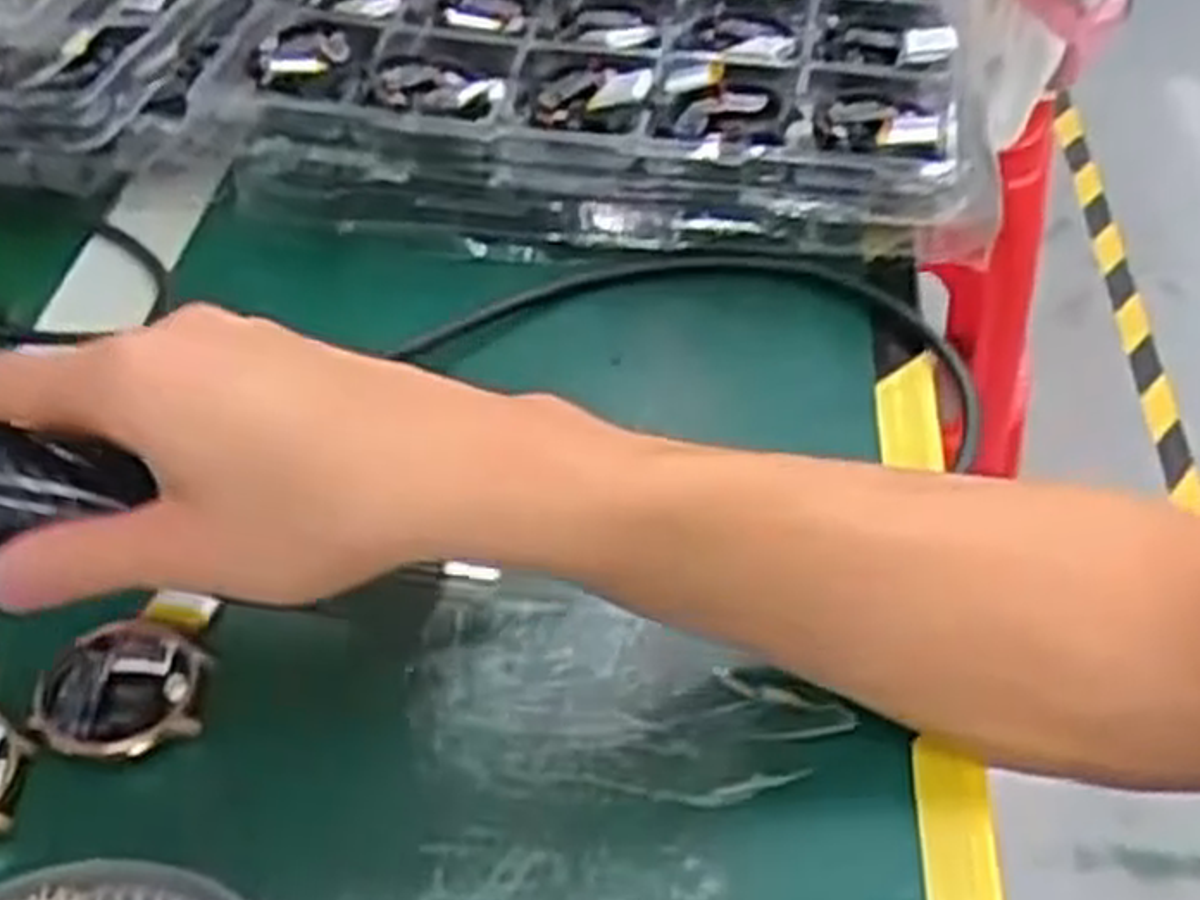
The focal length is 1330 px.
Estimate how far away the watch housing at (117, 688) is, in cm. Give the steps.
Edge pixels: (35, 688), (204, 688)
Actual span ≈ 4.9 cm
Apparent span = 204 − 35 = 169 px
Distance from the camera = focal length × actual span ÷ apparent span = 1330 × 4.9 ÷ 169 = 38.6 cm
